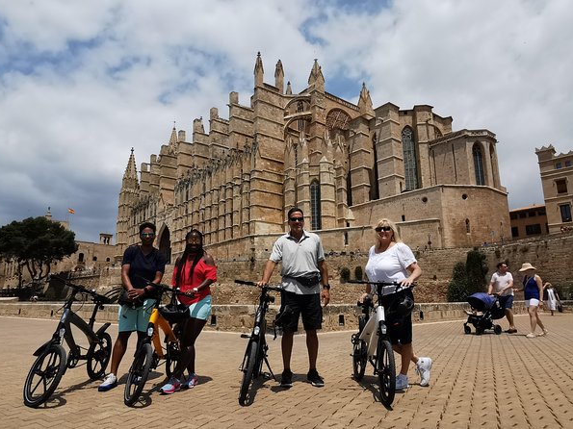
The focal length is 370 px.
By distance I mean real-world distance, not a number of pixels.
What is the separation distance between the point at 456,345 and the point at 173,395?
5.74 metres

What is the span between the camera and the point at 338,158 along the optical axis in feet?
118

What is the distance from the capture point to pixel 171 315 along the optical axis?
421cm

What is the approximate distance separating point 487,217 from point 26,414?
106 feet

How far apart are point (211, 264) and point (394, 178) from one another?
102ft

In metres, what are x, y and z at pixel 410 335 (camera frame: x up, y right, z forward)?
(-1.32, 1.35, 4.06)

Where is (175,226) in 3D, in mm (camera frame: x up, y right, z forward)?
(-1580, -14717, 48928)

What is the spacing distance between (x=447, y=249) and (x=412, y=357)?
23667mm

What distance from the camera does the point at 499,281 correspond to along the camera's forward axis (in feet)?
29.8

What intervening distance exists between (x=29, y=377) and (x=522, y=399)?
4.72 metres

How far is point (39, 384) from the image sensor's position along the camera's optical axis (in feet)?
12.2

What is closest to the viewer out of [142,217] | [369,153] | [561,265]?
[561,265]

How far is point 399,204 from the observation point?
104ft

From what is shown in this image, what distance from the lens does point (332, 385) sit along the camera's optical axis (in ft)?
13.7

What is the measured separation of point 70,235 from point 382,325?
57.2 meters

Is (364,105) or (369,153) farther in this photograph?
(364,105)

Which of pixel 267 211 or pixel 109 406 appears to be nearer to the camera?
pixel 109 406

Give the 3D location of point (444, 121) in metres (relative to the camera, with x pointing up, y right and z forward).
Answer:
(9.64, 16.34, 38.61)

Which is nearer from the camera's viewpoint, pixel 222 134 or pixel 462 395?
pixel 462 395

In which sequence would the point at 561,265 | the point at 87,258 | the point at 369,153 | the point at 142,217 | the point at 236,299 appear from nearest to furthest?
the point at 561,265 < the point at 236,299 < the point at 369,153 < the point at 142,217 < the point at 87,258

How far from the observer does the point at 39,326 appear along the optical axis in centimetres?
1290

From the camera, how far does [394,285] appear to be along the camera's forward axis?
3904mm

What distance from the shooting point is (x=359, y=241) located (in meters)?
30.8
